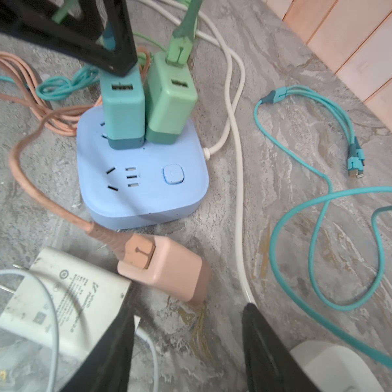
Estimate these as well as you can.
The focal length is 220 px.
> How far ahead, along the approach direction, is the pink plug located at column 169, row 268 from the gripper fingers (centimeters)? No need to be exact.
3 cm
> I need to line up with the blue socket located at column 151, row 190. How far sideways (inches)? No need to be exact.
1 in to the left
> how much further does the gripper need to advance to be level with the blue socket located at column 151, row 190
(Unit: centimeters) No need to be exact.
8 cm
